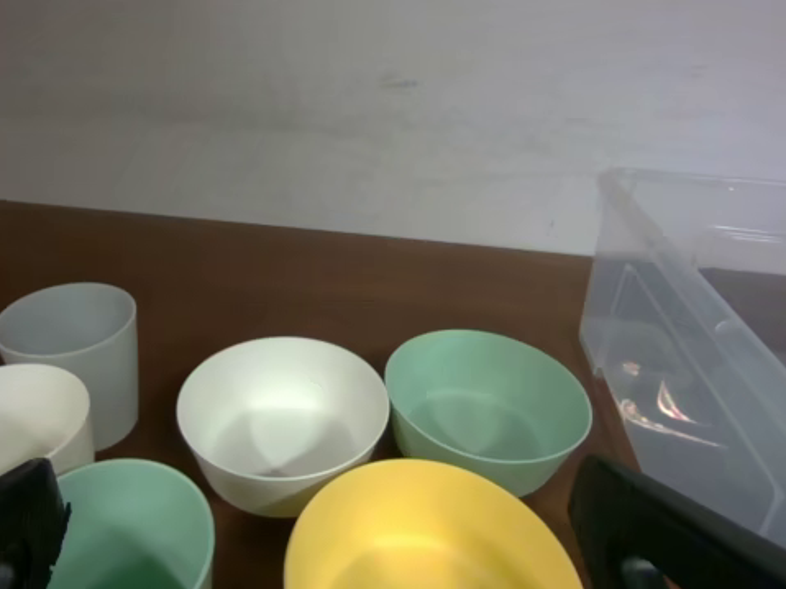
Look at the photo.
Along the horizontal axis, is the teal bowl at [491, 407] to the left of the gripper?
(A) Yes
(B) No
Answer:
B
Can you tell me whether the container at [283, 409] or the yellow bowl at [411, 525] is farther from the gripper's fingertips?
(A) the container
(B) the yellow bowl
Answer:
A
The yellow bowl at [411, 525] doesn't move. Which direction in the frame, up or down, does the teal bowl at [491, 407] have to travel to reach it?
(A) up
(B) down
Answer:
B
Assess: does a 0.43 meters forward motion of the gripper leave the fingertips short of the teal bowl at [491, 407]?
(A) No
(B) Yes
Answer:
A
